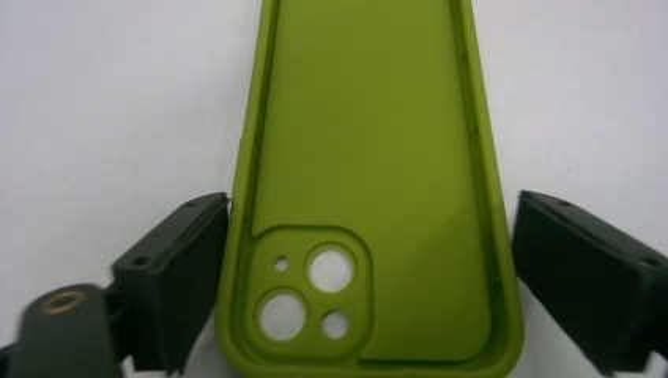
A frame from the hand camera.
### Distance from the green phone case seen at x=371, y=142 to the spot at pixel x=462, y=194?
Around 0.031 m

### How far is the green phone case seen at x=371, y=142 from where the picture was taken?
Around 0.106 m

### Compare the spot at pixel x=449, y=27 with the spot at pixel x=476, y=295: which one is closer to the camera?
The spot at pixel x=476, y=295

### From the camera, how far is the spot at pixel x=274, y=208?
Around 0.098 m

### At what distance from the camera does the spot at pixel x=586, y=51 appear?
Around 0.131 m

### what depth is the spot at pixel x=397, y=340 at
Around 0.085 m

